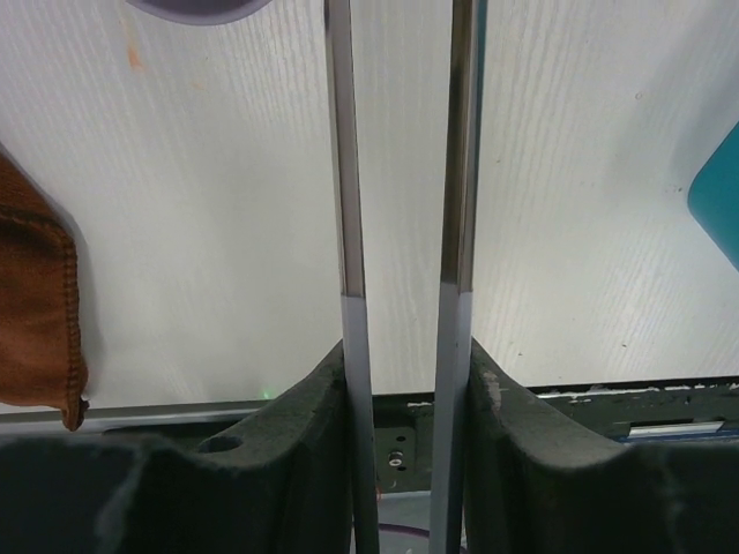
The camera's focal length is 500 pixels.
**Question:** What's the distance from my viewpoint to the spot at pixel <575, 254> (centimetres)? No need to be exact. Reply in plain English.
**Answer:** The z-distance from the camera to the spot at pixel <575, 254> is 23 cm.

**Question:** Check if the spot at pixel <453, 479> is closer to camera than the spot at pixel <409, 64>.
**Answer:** yes

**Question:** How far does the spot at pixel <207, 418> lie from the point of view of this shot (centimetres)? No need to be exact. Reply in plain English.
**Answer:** The scene depth at the spot at pixel <207, 418> is 32 cm.

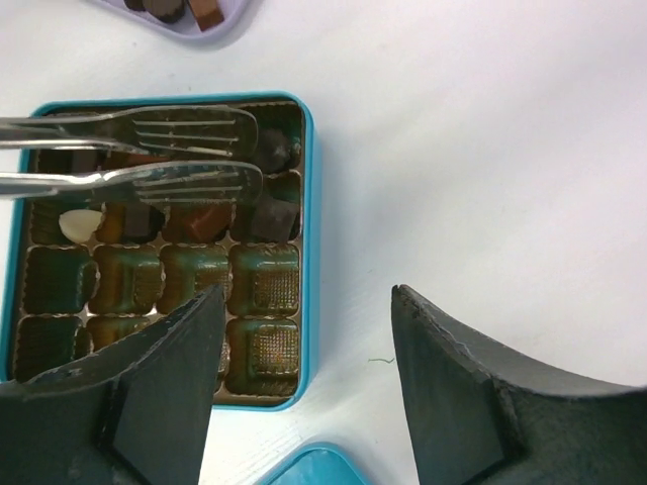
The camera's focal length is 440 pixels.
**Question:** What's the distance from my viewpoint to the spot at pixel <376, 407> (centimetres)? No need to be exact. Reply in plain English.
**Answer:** The z-distance from the camera to the spot at pixel <376, 407> is 28 cm.

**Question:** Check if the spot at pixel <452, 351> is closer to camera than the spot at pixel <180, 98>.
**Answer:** yes

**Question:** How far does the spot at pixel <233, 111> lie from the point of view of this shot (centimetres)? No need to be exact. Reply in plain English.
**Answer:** The scene depth at the spot at pixel <233, 111> is 26 cm.

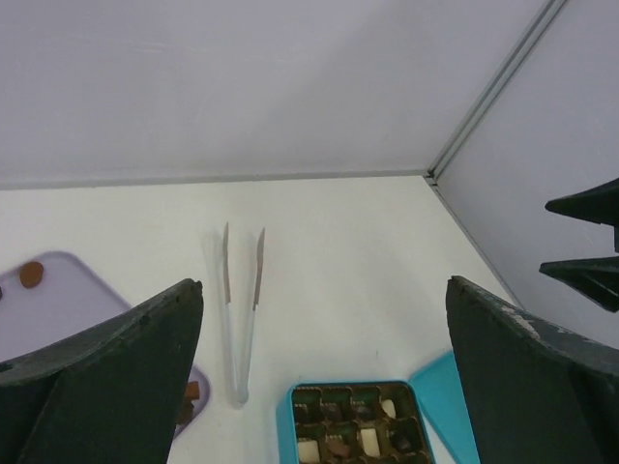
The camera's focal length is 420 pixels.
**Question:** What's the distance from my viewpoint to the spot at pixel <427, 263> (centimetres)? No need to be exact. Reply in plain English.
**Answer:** The z-distance from the camera to the spot at pixel <427, 263> is 83 cm.

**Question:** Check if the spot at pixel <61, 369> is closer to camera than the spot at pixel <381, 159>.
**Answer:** yes

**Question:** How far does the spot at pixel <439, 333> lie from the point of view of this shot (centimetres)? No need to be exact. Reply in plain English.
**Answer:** The scene depth at the spot at pixel <439, 333> is 72 cm.

